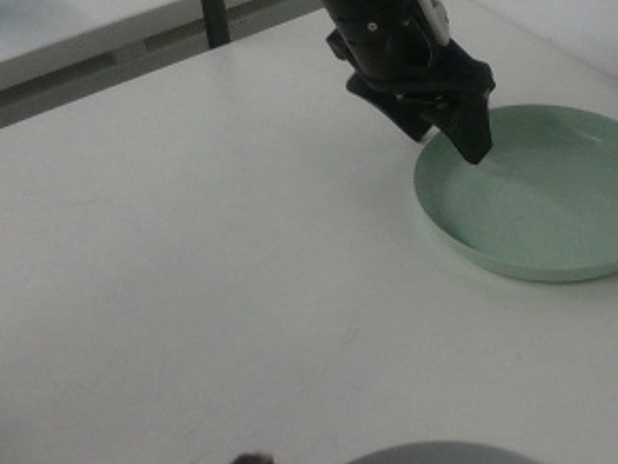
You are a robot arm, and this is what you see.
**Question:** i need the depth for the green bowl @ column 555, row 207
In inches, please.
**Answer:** Approx. 24.6 inches

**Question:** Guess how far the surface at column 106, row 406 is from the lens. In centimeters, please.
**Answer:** Approx. 55.2 centimeters

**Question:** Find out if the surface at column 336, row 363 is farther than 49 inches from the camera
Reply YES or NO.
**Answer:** NO

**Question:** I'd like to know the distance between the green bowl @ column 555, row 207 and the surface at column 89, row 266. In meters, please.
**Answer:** Approx. 0.306 meters

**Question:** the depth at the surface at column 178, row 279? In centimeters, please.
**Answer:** Approx. 62.1 centimeters

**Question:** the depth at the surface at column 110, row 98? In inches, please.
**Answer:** Approx. 31.1 inches

